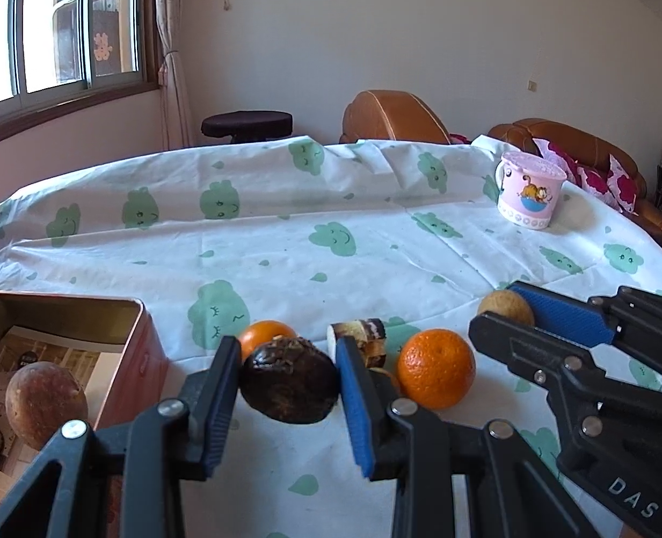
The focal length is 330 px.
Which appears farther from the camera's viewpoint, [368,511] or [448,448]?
[368,511]

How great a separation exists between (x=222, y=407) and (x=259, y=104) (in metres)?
2.505

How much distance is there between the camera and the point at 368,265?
11.20 inches

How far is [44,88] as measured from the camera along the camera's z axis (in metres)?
0.838

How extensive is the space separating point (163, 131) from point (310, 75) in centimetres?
114.1

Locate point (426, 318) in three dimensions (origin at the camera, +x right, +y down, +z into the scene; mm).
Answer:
(71, 37, 236)

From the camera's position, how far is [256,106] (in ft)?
7.206

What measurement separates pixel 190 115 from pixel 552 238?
91.17 inches

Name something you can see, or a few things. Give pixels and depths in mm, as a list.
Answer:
- open tin [66, 309]: 157 mm
- cut stub [364, 333]: 178 mm

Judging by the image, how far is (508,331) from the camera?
0.364 ft

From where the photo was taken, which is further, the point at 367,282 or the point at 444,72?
the point at 444,72

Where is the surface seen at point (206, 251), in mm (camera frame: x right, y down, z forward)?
(-114, -16, 286)

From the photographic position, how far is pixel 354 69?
208.7cm

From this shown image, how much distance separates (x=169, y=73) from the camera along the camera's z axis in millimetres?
1716

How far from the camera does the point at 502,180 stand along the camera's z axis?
41.7 centimetres

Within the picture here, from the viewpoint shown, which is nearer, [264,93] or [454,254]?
[454,254]

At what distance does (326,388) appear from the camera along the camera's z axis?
10.8 centimetres

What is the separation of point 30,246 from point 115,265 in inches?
5.56
